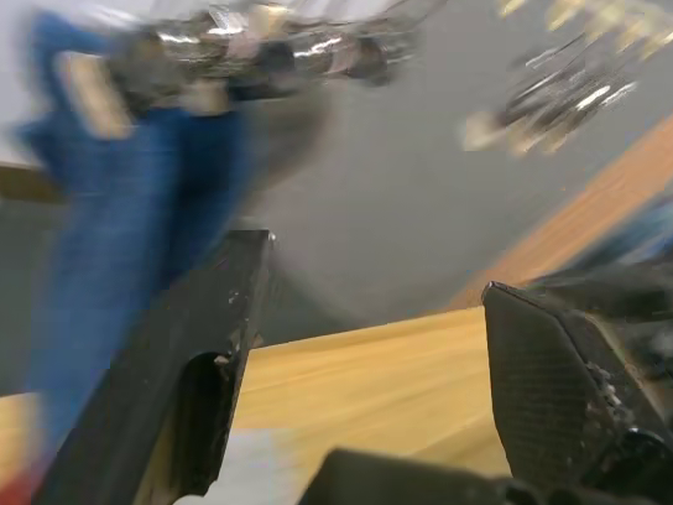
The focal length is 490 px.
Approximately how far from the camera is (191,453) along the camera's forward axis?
0.067m

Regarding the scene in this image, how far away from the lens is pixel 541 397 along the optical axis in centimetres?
7.9

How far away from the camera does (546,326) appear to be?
0.078 meters

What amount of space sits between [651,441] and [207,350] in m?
0.057

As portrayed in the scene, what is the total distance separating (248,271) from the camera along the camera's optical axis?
0.078 metres

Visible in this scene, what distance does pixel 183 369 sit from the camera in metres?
0.061

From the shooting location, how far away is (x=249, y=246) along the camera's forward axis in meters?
0.085

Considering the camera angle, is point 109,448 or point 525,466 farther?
point 525,466

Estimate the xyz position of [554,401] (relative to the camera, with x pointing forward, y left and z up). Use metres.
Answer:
(0.074, -0.034, -0.023)

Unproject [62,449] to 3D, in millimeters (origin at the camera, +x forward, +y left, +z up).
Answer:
(58, 32, -23)

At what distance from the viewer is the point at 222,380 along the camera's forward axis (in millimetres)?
65

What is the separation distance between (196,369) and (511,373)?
5.9cm

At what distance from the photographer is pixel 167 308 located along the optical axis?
2.74 inches

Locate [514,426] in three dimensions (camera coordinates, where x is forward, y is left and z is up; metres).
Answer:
(0.089, -0.033, -0.032)

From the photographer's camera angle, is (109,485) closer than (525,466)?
Yes

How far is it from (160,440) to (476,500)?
0.037 metres

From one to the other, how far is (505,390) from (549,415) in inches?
0.73

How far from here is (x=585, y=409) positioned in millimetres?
66

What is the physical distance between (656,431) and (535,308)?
0.027m
